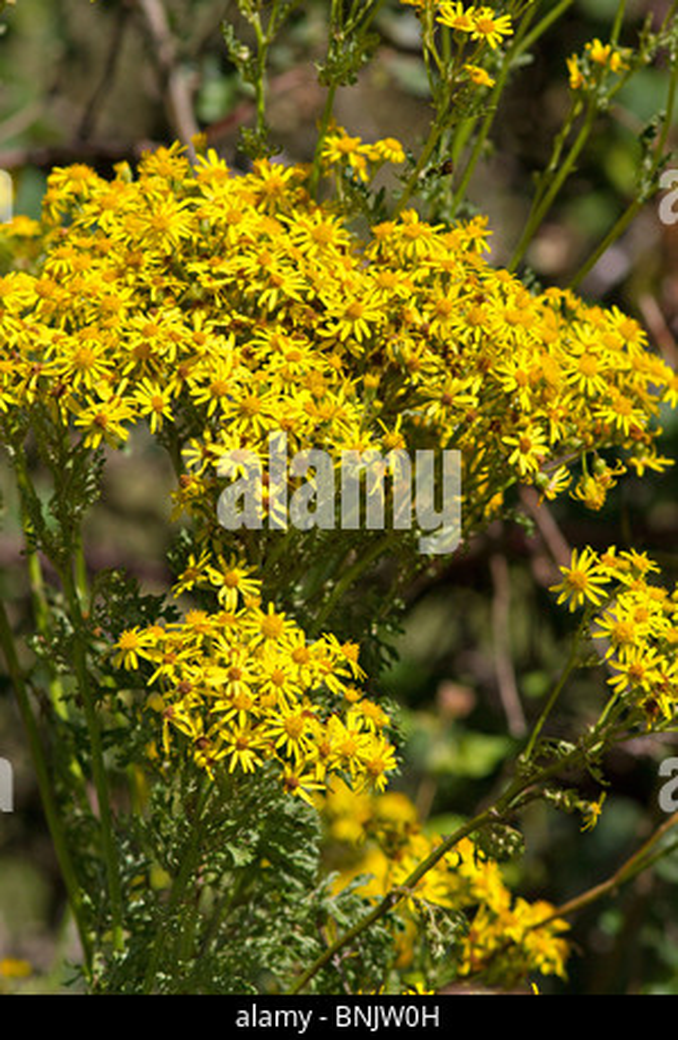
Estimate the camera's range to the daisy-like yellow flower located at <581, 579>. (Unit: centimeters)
67.9 cm

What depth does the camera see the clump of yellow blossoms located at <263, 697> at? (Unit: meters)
0.630 m

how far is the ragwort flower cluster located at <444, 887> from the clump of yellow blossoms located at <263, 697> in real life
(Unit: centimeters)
19.8 cm

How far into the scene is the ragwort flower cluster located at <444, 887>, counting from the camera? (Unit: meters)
0.800 m

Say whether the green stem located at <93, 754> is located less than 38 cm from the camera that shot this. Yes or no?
no

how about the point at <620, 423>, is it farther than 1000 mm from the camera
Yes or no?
no

